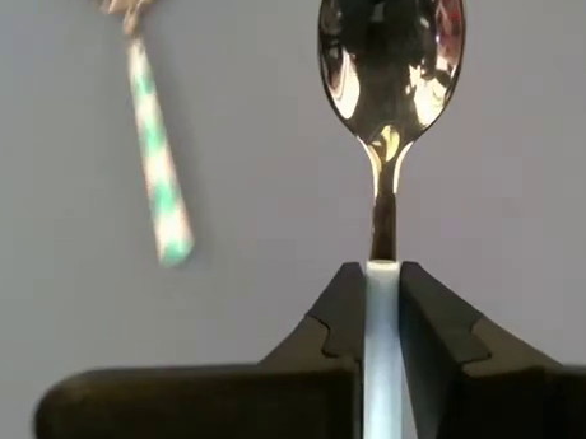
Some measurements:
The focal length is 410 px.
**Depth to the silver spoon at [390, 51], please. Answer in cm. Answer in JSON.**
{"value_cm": 10.2}

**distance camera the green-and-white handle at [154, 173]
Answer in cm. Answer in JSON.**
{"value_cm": 21.8}

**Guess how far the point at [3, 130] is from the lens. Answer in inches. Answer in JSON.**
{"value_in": 8.9}

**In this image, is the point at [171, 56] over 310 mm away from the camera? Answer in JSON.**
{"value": false}

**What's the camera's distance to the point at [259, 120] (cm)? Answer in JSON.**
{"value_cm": 22.0}

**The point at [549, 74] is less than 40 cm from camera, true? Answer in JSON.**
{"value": true}

